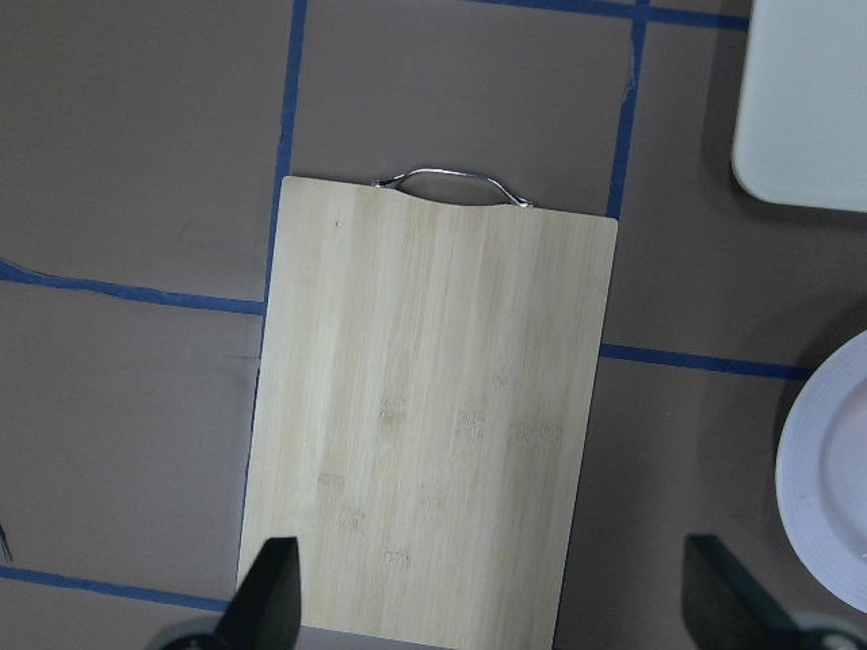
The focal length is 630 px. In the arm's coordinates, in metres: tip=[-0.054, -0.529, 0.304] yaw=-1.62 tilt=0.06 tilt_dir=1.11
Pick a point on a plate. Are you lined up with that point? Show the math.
Plate: at (822, 443)
Where the gripper would land: (476, 372)
Offset right in the image ≈ 0.240 m
Offset up in the image ≈ -0.048 m
Image right, in the arm's axes = (cos(yaw), sin(yaw)) = (cos(-1.62), sin(-1.62)) = (-0.049, -0.999)
Image up, in the arm's axes = (-sin(yaw), cos(yaw)) = (0.999, -0.049)
Move = offset right × image right + offset up × image up = 0.240 × (-0.049, -0.999) + (-0.048) × (0.999, -0.049) = (-0.060, -0.237) m
New position = tip + move = (-0.054, -0.529) + (-0.060, -0.237) = (-0.114, -0.766) m
Length of the move = √((-0.060)² + (-0.237)²) = 0.244 m
Lined up (within 0.02 m)? 0.244 ≥ 0.02, so no
